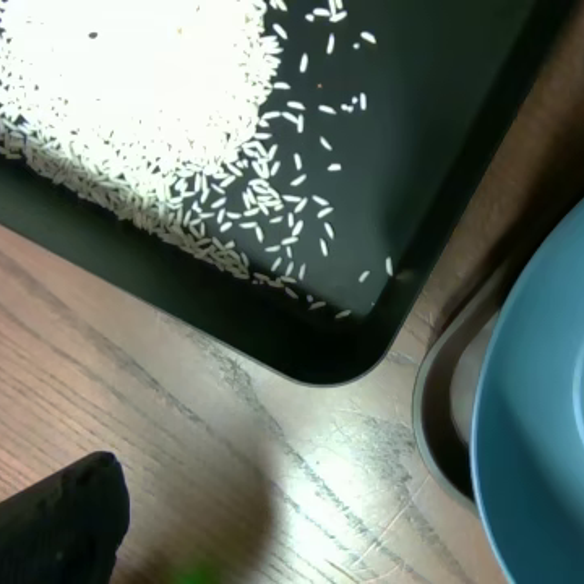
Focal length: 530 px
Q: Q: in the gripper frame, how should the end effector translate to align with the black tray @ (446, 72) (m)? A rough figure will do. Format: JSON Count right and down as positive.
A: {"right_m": 0.03, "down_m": -0.06}
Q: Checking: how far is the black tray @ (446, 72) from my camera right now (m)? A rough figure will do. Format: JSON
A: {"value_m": 0.18}
